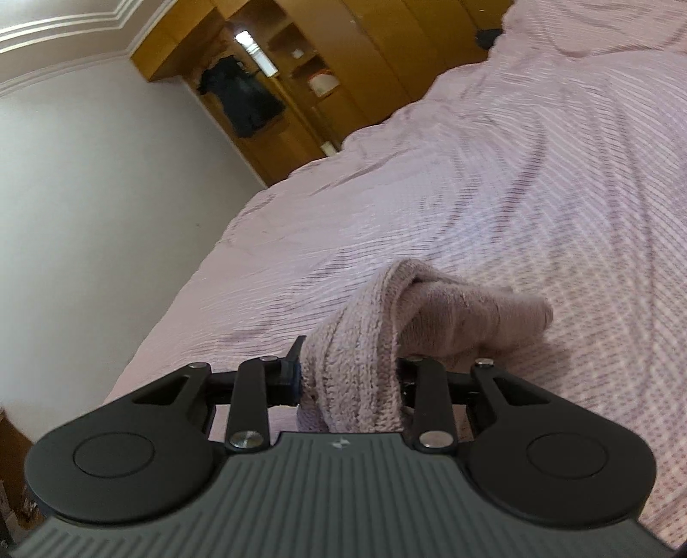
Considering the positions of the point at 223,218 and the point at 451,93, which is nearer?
the point at 451,93

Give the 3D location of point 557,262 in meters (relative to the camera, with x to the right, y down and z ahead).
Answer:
(0.203, -0.005, 0.254)

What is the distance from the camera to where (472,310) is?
14.5cm

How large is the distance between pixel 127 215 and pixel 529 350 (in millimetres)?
2397

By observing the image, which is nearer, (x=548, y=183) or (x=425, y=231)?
(x=548, y=183)

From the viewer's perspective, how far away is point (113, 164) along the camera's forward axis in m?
1.879

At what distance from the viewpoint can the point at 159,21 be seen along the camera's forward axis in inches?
82.34

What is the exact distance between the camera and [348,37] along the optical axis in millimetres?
2204

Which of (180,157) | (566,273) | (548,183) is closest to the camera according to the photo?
(566,273)

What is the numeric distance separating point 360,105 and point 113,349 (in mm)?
2620

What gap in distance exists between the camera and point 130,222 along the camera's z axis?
1.896 metres

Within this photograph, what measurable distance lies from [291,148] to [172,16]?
1984mm

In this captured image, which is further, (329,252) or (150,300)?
(150,300)

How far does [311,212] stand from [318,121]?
2.357 meters

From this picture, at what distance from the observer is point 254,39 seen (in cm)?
256.4

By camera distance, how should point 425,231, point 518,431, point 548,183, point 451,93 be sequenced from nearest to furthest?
point 518,431 → point 548,183 → point 425,231 → point 451,93

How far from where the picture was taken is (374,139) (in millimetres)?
1183

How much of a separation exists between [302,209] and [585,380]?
89.4 cm

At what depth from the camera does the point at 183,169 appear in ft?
8.269

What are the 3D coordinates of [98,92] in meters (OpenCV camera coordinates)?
(-2.106, -1.521, 1.863)

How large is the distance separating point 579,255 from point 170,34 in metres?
3.551

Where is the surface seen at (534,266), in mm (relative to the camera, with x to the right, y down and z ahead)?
(184, -2, 269)

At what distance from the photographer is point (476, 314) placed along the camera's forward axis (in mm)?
146
